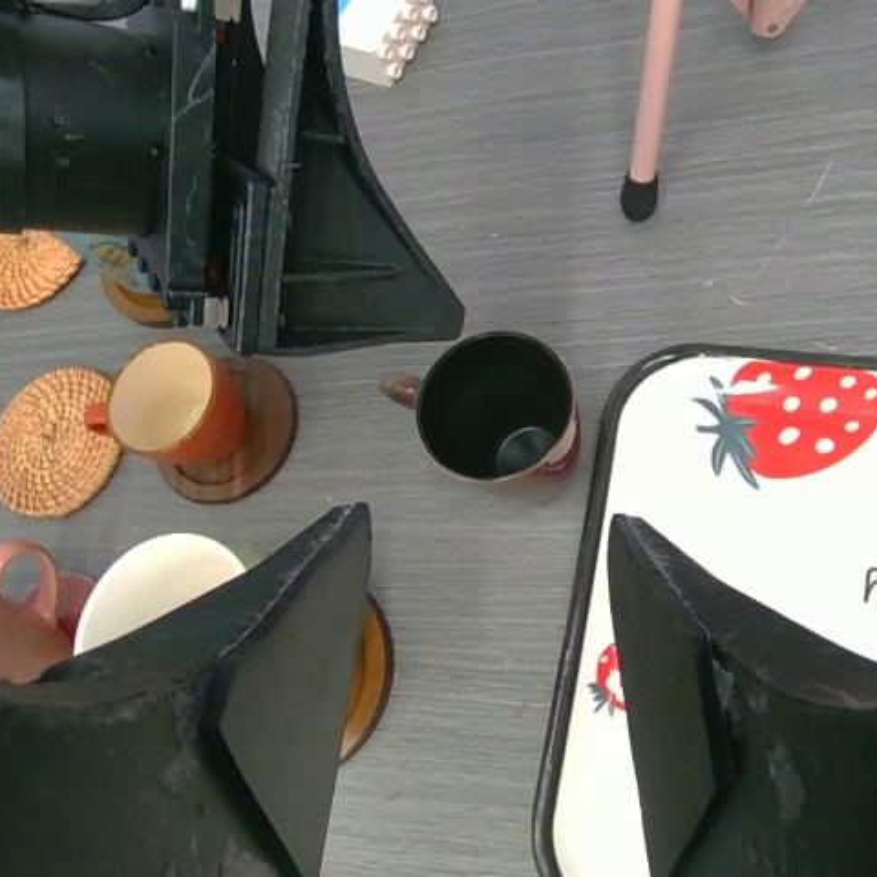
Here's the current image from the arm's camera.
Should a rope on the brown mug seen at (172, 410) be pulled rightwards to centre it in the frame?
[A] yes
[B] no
A
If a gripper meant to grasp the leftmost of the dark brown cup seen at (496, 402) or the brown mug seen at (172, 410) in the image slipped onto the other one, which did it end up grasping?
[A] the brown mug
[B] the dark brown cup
B
